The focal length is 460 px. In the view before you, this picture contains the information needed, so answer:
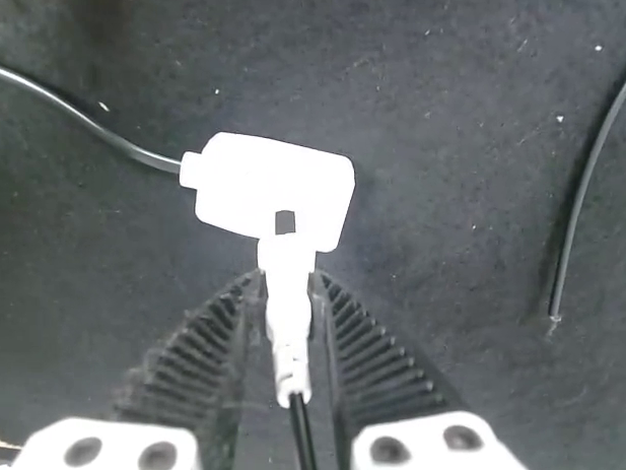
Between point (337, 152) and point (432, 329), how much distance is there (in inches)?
3.41

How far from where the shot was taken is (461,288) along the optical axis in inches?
7.27

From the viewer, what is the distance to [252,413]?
214 mm

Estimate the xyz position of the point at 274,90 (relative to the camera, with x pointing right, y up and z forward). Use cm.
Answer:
(-1.3, 4.7, 15.0)

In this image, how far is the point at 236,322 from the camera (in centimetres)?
10.6

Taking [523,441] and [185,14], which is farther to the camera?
[523,441]

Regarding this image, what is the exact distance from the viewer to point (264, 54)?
14.5 cm

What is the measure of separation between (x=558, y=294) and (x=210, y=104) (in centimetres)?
14.9

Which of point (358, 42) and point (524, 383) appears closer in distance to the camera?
point (358, 42)

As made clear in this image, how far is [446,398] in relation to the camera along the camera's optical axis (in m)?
0.085

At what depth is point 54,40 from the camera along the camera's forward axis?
5.67 inches

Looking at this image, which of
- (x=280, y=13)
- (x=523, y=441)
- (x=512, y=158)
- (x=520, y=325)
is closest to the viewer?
(x=280, y=13)

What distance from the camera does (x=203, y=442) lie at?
0.079 m

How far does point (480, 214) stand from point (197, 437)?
0.129 metres

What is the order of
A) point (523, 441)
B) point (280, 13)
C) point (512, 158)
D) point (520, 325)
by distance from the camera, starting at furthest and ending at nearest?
point (523, 441) > point (520, 325) > point (512, 158) > point (280, 13)

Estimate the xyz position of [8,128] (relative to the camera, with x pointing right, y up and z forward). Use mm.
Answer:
(-104, 36, 156)

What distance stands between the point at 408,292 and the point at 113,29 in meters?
0.140

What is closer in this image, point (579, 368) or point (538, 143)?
point (538, 143)

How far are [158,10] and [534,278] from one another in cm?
16.5

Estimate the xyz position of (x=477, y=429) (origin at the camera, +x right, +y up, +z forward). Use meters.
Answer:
(0.027, -0.032, 0.077)

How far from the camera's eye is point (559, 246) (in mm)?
176

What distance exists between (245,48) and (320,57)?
0.024 meters

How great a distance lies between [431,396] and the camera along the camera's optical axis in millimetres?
86
